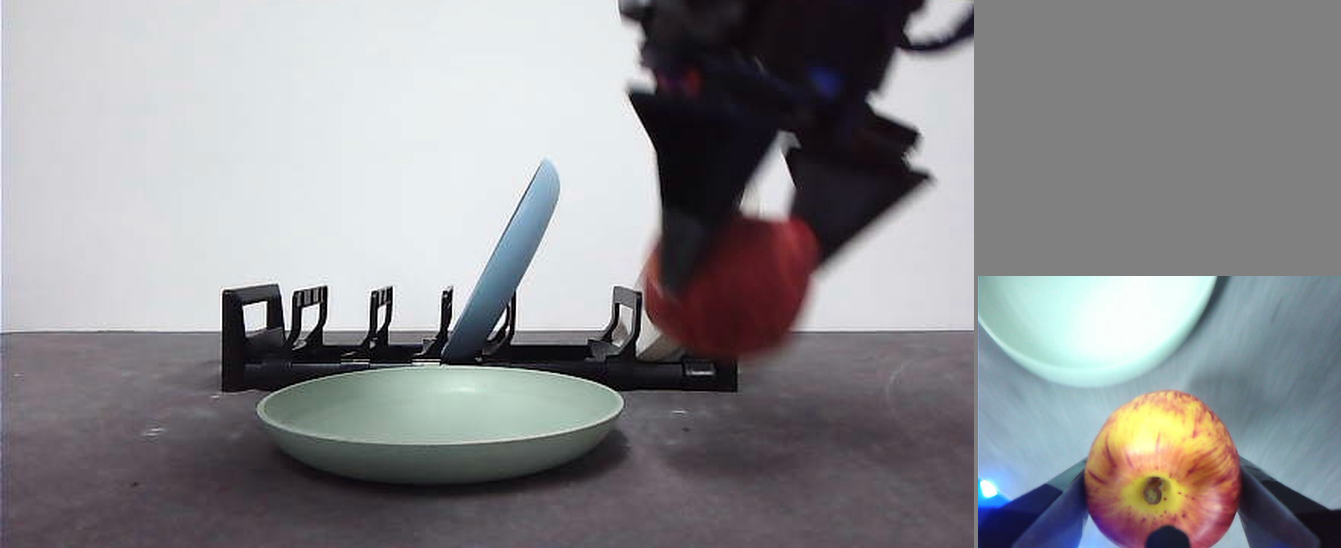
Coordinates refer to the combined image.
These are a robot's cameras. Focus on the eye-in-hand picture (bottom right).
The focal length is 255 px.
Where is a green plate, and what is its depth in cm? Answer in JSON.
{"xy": [1092, 322], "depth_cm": 20.5}
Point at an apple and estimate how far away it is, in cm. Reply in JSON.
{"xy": [1162, 466], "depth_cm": 8.7}
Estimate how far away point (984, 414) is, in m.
0.228
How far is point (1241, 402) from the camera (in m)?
0.205
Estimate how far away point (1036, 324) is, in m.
0.211
